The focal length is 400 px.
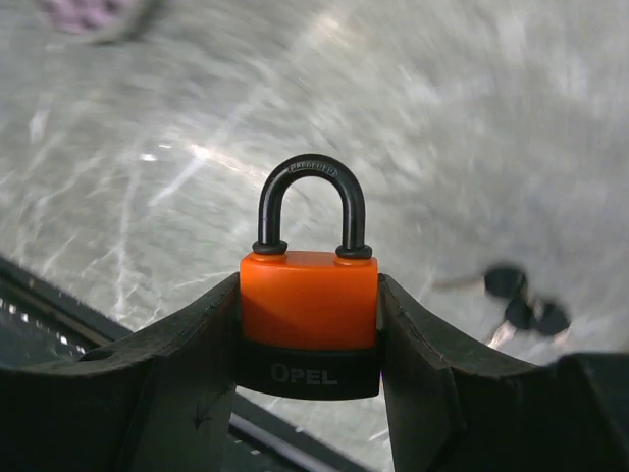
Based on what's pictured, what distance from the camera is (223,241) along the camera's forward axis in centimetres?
27.2

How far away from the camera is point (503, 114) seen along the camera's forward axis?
21.1 cm

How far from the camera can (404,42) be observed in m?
0.21

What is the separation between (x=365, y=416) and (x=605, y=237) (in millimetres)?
191

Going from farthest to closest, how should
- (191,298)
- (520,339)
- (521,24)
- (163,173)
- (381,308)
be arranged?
1. (191,298)
2. (163,173)
3. (520,339)
4. (521,24)
5. (381,308)

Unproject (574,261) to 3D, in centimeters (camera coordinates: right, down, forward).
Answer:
(14.9, 1.5, 22.3)

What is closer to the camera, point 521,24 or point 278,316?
point 278,316

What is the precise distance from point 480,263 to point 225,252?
16.4 cm

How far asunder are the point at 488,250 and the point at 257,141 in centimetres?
15.4

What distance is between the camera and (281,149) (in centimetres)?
24.6

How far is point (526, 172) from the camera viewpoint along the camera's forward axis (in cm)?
21.7

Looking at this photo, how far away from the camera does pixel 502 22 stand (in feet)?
0.66

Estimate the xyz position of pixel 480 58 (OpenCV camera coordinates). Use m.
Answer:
(0.088, -0.094, 0.207)

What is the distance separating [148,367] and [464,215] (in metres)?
0.20

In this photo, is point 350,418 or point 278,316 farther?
point 350,418

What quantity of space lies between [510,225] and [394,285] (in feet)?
0.45

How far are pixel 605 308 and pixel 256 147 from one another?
227 millimetres

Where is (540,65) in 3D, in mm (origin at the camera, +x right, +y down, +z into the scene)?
(117, -88, 201)

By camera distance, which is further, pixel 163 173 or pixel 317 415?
pixel 317 415

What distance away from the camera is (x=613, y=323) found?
228 mm

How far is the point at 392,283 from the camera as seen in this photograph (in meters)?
0.12

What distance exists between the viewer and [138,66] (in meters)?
0.25

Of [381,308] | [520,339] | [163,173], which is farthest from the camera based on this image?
[163,173]
